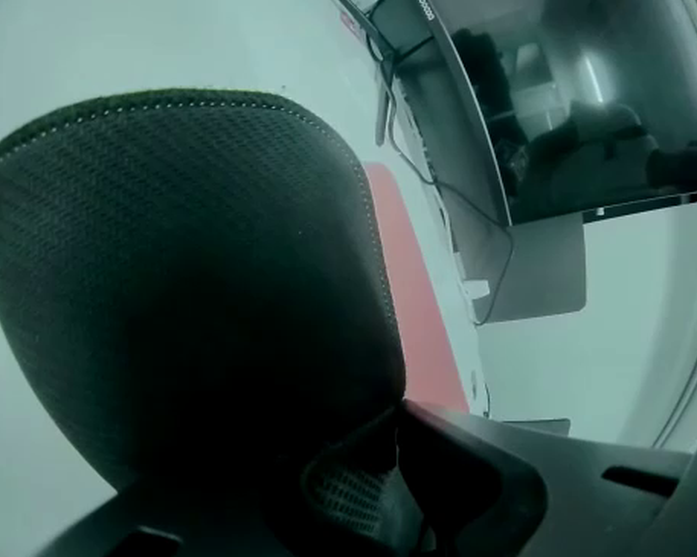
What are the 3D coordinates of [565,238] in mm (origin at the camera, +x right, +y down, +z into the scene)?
(376, -77, 300)

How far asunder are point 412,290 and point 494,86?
262 mm

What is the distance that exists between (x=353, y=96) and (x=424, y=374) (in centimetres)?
31.3

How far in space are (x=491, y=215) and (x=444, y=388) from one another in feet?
1.00

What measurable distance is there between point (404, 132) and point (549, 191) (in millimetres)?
239

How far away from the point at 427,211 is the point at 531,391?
0.96 meters

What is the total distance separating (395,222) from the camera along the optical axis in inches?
9.29

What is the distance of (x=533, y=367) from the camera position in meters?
0.70

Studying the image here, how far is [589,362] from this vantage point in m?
0.57

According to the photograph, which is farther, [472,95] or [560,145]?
[472,95]

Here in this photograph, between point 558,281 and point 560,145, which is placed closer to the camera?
point 560,145

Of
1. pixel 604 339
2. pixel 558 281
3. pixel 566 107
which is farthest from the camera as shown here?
pixel 604 339

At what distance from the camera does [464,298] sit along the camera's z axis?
1.452 feet

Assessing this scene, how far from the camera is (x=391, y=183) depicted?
0.25 meters

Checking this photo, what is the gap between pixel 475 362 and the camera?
46.5 cm

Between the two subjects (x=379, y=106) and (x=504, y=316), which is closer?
(x=379, y=106)

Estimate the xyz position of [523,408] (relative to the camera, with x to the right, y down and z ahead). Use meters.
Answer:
(0.785, 0.607, 0.785)

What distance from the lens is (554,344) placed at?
24.52 inches

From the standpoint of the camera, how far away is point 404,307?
0.22m

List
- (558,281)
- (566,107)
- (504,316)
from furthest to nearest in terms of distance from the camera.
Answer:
(504,316)
(558,281)
(566,107)

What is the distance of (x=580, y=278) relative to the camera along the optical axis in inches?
12.03

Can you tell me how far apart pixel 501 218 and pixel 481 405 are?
18.49 inches

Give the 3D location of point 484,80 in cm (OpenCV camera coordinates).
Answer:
(14.5, -23.8, 19.6)
